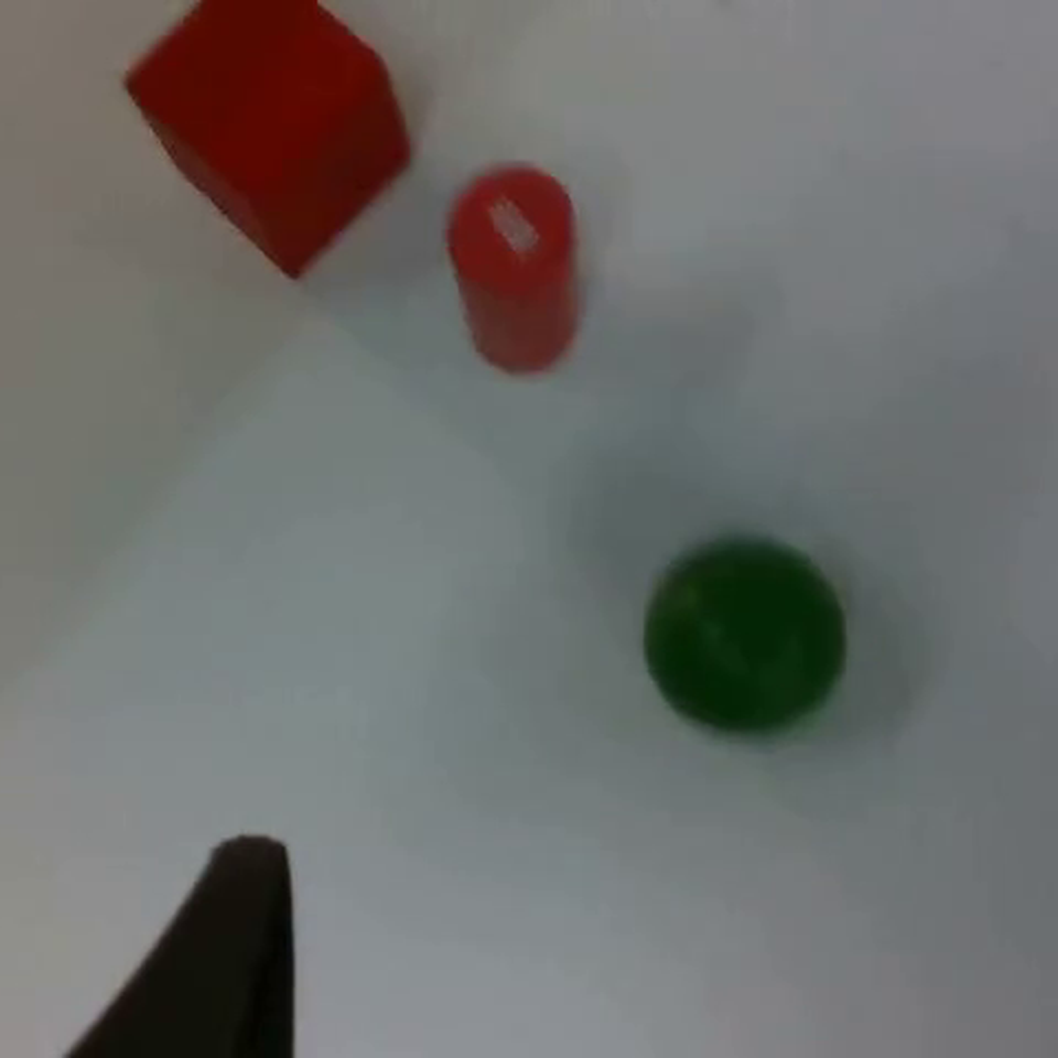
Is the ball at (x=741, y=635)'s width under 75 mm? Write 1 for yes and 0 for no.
1
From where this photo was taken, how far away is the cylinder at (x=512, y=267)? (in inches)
11.7
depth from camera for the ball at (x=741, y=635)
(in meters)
0.299
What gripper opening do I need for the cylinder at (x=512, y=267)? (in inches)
1.0
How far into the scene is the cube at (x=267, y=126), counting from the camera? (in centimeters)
32.2
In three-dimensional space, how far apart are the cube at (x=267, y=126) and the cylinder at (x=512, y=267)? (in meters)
0.073
